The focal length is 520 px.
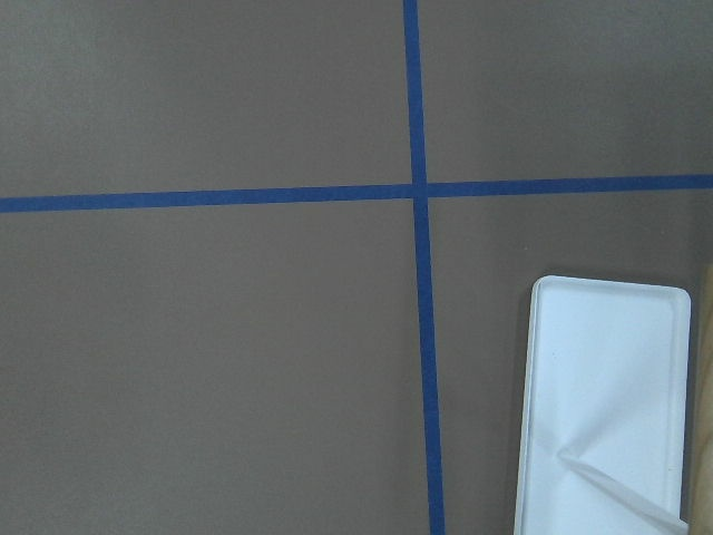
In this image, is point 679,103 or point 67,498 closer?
point 67,498

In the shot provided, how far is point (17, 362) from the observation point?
34.0 cm

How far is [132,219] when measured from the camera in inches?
13.71

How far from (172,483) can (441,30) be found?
35.7cm

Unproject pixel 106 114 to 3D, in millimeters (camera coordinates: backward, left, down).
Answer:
(-352, 171, -106)

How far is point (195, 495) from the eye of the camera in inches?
13.33

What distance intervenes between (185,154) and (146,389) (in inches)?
6.27

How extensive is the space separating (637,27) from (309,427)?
362mm

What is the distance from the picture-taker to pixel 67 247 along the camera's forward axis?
34.6 cm

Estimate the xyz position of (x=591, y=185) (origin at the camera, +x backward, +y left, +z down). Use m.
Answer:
(-0.359, -0.162, -0.059)

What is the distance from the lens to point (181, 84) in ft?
1.164

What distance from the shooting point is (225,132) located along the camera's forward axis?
354 millimetres

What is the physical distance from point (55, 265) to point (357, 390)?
218 millimetres

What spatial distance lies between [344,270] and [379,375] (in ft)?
0.243

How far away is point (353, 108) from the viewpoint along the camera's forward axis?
14.08 inches

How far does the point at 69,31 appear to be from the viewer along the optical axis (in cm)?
35.5

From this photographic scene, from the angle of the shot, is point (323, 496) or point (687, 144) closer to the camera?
point (323, 496)

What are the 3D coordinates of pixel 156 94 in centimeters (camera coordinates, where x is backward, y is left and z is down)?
(-35.4, 13.7, -12.1)

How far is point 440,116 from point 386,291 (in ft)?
0.417

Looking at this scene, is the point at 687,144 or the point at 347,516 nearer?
the point at 347,516

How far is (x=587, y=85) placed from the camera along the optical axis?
1.193 feet
